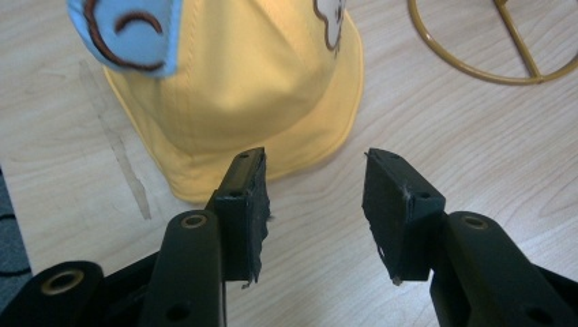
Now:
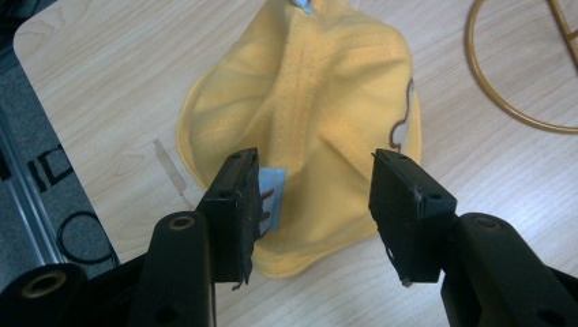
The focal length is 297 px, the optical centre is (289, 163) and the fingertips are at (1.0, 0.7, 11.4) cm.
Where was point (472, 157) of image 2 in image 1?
[413, 99]
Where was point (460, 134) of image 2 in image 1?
[403, 77]
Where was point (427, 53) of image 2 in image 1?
[373, 7]
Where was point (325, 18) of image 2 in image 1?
out of view
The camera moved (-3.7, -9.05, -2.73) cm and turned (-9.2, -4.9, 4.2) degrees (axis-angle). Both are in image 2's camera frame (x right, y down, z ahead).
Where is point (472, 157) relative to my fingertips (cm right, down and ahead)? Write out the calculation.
In image 1: (413, 99)
Lens distortion: small
Corrected for the turn = (413, 99) rotated by (9.2, 4.9, -4.2) degrees = (444, 32)
Parallax in y = 32 - 157 = -125 px
Pixels from centre = 32 - 163 = -131 px
Depth = (focal length * move down - pixels from centre * move ahead) / parallax = (297 * (-9.05) - (-131) * (-2.73)) / (-125) = (-2687.85 - 357.63) / (-125) = -3045.48 / (-125) = 24.4 cm
Right of the camera: about 15.2 cm
Down from the camera: about -0.5 cm
From the fingertips = (right, down, depth) - fingertips = (15.2, -0.5, 24.4) - (1.0, 0.7, 11.4) = (14.2, -1.2, 13.0) cm
If I closed now, would that point be between the fingertips? no
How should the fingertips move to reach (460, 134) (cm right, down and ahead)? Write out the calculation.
In image 1: (403, 77)
Lens distortion: small
Corrected for the turn = (403, 77) rotated by (9.2, 4.9, -4.2) degrees = (433, 7)
Parallax in y = 7 - 134 = -127 px
Pixels from centre = 7 - 163 = -156 px
Depth = (focal length * move down - pixels from centre * move ahead) / parallax = (297 * (-9.05) - (-156) * (-2.73)) / (-127) = (-2687.85 - 425.88) / (-127) = -3113.73 / (-127) = 24.5 cm
Right of the camera: about 14.2 cm
Down from the camera: about -2.5 cm
From the fingertips = (right, down, depth) - fingertips = (14.2, -2.5, 24.5) - (1.0, 0.7, 11.4) = (13.2, -3.2, 13.1) cm
If I closed now, would that point be between the fingertips? no
